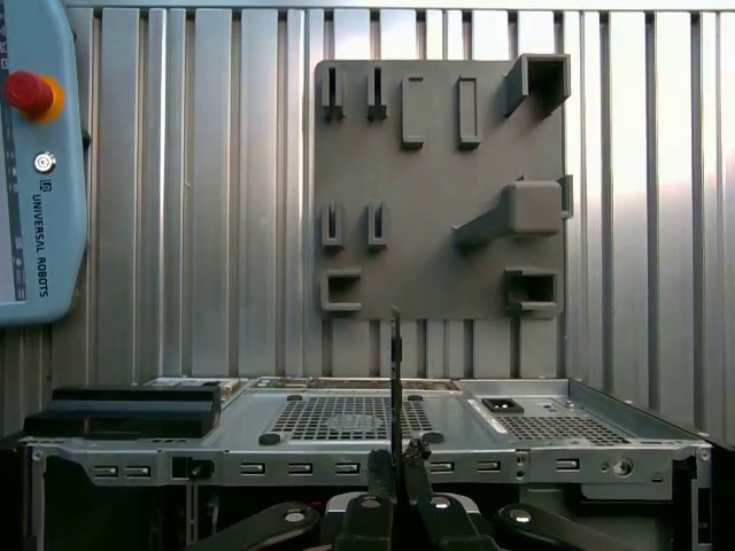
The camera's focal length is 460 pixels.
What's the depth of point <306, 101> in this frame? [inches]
About 15.1 inches

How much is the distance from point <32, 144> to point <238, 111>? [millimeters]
About 157 millimeters

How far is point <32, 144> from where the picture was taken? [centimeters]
About 34.5 centimeters

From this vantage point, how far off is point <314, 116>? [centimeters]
About 38.1 centimeters

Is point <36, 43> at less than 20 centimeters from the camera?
No

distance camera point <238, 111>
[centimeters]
About 38.3 centimeters

